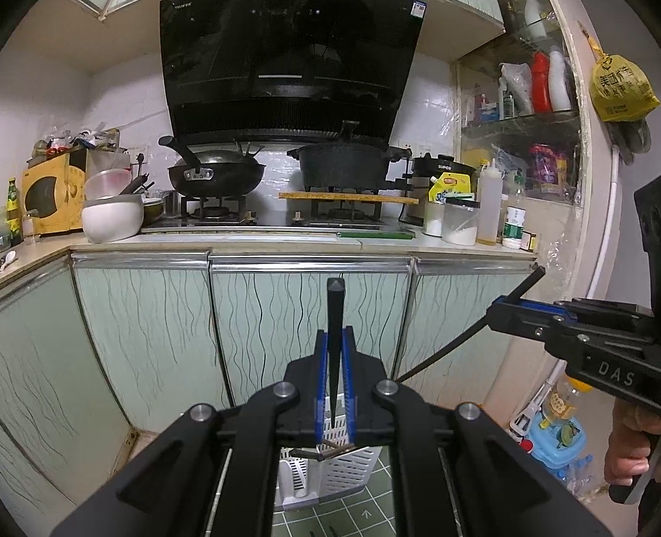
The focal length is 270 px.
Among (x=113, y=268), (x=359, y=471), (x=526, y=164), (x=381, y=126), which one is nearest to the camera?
(x=359, y=471)

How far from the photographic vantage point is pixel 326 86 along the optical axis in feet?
2.56

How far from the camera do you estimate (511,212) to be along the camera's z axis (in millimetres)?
640

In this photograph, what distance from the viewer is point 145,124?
2.807 feet

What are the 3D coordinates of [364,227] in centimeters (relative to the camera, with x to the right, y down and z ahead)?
(9.2, -11.4, 71.9)

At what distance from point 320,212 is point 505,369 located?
84.5 centimetres

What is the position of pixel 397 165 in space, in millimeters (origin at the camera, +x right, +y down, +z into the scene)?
(290, -451, 1070)

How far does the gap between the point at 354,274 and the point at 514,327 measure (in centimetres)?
44.9

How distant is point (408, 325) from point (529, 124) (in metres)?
0.80

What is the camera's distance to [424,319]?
0.61 metres

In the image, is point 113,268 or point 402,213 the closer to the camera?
point 113,268

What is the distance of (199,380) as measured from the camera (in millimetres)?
606

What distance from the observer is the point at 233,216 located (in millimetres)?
763

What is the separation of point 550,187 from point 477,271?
1.431 feet

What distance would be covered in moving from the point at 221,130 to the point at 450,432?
1.12 metres

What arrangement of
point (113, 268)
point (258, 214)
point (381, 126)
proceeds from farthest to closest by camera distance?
1. point (258, 214)
2. point (381, 126)
3. point (113, 268)

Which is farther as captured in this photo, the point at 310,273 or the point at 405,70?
the point at 405,70

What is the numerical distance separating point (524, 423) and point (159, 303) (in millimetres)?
1124

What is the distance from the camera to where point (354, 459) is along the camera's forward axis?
26.0cm

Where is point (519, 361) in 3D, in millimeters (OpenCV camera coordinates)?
(620, 303, 667)

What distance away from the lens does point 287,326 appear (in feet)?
1.93

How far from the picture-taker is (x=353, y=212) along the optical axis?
0.77 m

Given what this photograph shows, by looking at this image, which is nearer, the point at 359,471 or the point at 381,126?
the point at 359,471
